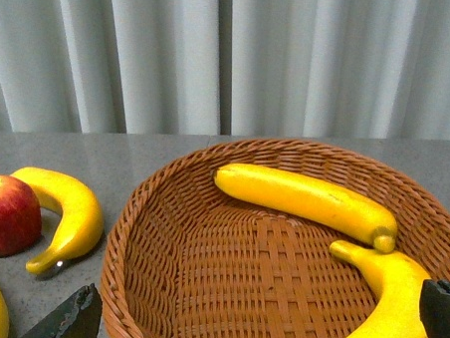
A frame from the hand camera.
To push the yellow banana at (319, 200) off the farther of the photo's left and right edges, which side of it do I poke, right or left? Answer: Right.
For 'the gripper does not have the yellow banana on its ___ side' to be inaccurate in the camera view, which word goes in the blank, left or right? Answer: Right.
